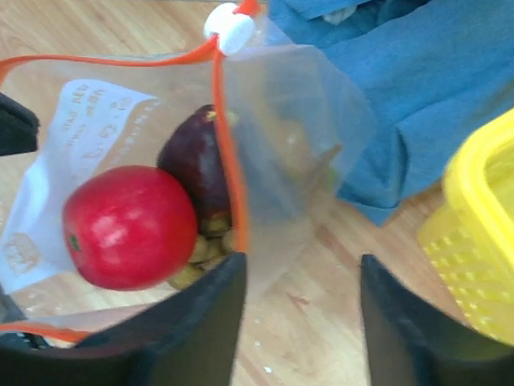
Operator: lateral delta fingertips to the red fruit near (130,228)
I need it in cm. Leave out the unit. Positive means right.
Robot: -10.1
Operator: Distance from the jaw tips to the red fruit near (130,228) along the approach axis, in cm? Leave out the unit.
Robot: 6.4
